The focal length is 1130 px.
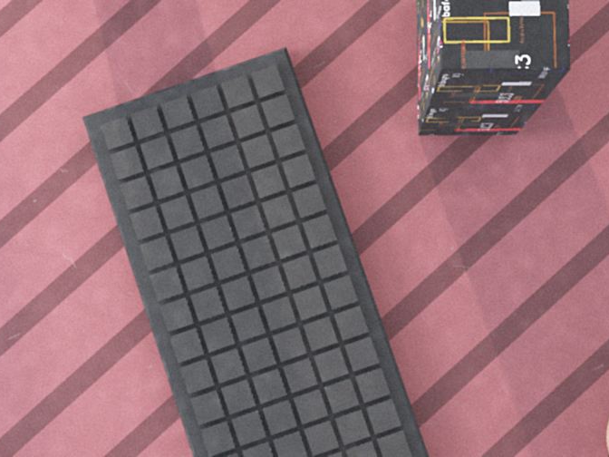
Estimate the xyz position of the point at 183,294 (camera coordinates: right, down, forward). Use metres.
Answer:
(-0.071, 0.039, 0.665)

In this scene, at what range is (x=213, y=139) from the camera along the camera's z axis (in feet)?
2.198

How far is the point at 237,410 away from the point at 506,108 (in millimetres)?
231

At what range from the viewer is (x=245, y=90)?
672 millimetres

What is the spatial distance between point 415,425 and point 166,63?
265 mm

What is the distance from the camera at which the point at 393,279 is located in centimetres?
67.5

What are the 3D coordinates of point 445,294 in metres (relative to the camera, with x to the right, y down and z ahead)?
(0.084, 0.039, 0.673)

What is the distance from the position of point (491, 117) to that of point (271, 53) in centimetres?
14.1

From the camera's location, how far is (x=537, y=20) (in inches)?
20.24

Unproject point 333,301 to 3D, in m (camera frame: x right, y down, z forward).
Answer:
(0.017, 0.043, 0.658)

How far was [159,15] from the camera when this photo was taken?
696mm

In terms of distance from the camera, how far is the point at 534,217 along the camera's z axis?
0.675 m

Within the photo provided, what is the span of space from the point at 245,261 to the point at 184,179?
0.200 ft

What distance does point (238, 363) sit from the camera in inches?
25.86

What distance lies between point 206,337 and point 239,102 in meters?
0.140

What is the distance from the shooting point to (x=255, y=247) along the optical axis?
0.663 metres

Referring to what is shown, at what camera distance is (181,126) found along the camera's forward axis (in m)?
0.674

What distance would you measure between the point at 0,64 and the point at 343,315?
0.859 feet
